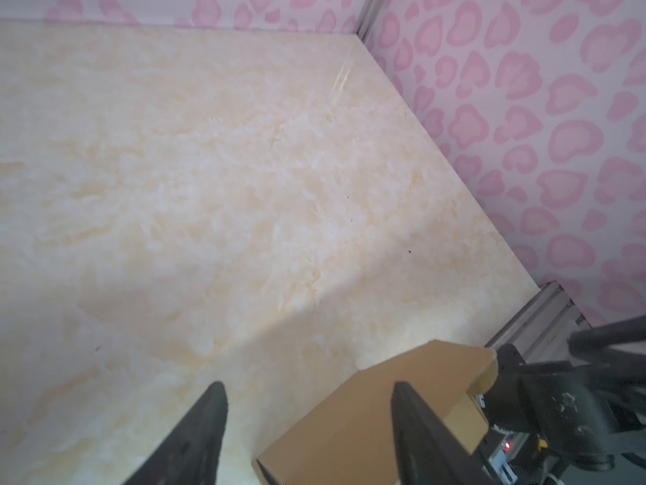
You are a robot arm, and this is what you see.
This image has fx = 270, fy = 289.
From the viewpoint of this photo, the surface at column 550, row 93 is 0.51 metres away.
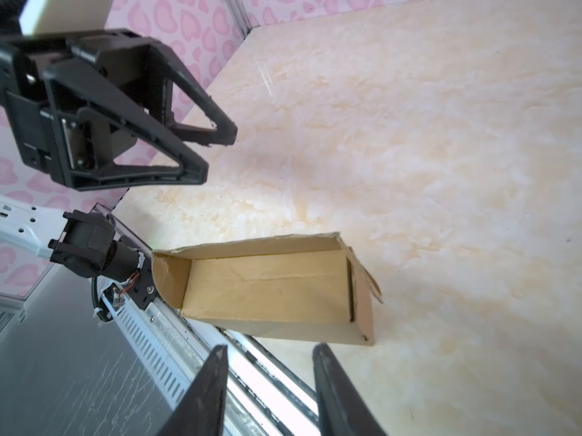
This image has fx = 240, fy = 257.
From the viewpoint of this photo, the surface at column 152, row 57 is 0.17 metres away.
